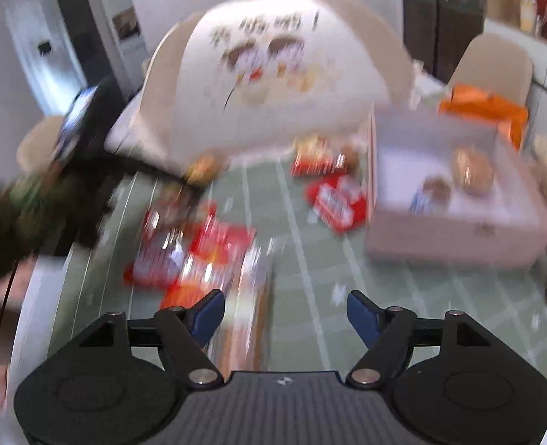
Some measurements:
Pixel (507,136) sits 0.253 metres from the camera.
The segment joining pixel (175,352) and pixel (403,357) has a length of 0.063 metres.
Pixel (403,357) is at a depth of 0.064 metres.
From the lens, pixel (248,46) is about 0.358 metres away.
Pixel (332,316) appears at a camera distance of 0.221 metres.
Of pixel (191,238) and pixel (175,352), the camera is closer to pixel (175,352).
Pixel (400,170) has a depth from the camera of 0.323 metres.
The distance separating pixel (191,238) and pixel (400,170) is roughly 0.270 metres.
